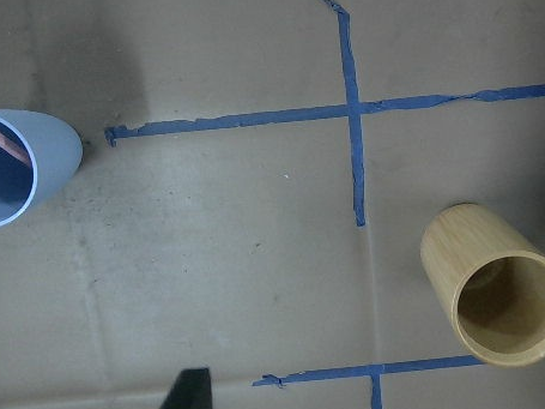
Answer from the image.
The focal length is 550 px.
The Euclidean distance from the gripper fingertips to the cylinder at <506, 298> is 32 cm.
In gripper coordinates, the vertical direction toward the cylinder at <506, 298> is down.
